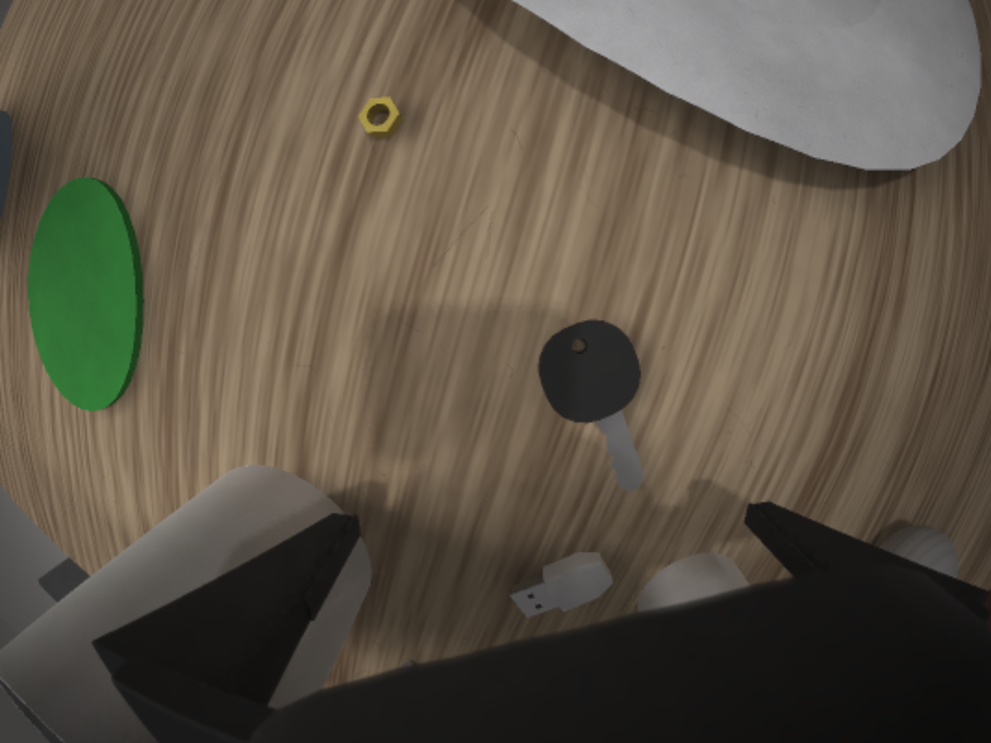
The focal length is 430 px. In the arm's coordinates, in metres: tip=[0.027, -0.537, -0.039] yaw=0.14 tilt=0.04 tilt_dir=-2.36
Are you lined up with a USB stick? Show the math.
USB stick: pixel (564, 584)
Spot straight below the gripper: (552, 463)
Gap right in the picture ≈ 0.005 m
Gap up in the picture ≈ -0.036 m
Picture right, in the arm's axes = (cos(yaw), sin(yaw)) = (cos(0.14), sin(0.14)) = (0.990, 0.140)
Picture up, in the arm's axes = (-sin(yaw), cos(yaw)) = (-0.140, 0.990)
Move = gap right × picture right + gap up × picture up = 0.005 × (0.990, 0.140) + (-0.036) × (-0.140, 0.990) = (0.010, -0.035) m
Goal = tip + move = (0.027, -0.537) + (0.010, -0.035) = (0.037, -0.572) m
Length of the move = √(0.010² + (-0.035)²) = 0.036 m
Lined up (within 0.02 m)? 0.036 ≥ 0.02, so no
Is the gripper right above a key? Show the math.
Key: pixel (595, 388)
Spot straight below the gripper: (552, 463)
Gap right in the picture ≈ 0.009 m
Gap up in the picture ≈ 0.023 m
Picture right, in the arm's axes = (cos(yaw), sin(yaw)) = (cos(0.14), sin(0.14)) = (0.990, 0.140)
Picture up, in the arm's axes = (-sin(yaw), cos(yaw)) = (-0.140, 0.990)
Move = gap right × picture right + gap up × picture up = 0.009 × (0.990, 0.140) + 0.023 × (-0.140, 0.990) = (0.006, 0.024) m
Goal = tip + move = (0.027, -0.537) + (0.006, 0.024) = (0.033, -0.513) m
Length of the move = √(0.006² + 0.024²) = 0.025 m
Lined up (within 0.02 m)? 0.025 ≥ 0.02, so no
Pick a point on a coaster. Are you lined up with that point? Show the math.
Coaster: pixel (87, 293)
Spot straight below the gripper: (552, 463)
Gap right in the picture ≈ -0.170 m
Gap up in the picture ≈ 0.051 m
Picture right, in the arm's axes = (cos(yaw), sin(yaw)) = (cos(0.14), sin(0.14)) = (0.990, 0.140)
Picture up, in the arm's axes = (-sin(yaw), cos(yaw)) = (-0.140, 0.990)
Move = gap right × picture right + gap up × picture up = -0.170 × (0.990, 0.140) + 0.051 × (-0.140, 0.990) = (-0.175, 0.027) m
Goal = tip + move = (0.027, -0.537) + (-0.175, 0.027) = (-0.148, -0.510) m
Length of the move = √((-0.175)² + 0.027²) = 0.177 m
Lined up (within 0.02 m)? 0.177 ≥ 0.02, so no
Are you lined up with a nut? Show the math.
Nut: pixel (375, 110)
Spot straight below the gripper: (552, 463)
Gap right in the picture ≈ -0.047 m
Gap up in the picture ≈ 0.096 m
Picture right, in the arm's axes = (cos(yaw), sin(yaw)) = (cos(0.14), sin(0.14)) = (0.990, 0.140)
Picture up, in the arm's axes = (-sin(yaw), cos(yaw)) = (-0.140, 0.990)
Move = gap right × picture right + gap up × picture up = -0.047 × (0.990, 0.140) + 0.096 × (-0.140, 0.990) = (-0.060, 0.088) m
Goal = tip + move = (0.027, -0.537) + (-0.060, 0.088) = (-0.033, -0.449) m
Length of the move = √((-0.060)² + 0.088²) = 0.107 m
Lined up (within 0.02 m)? 0.107 ≥ 0.02, so no
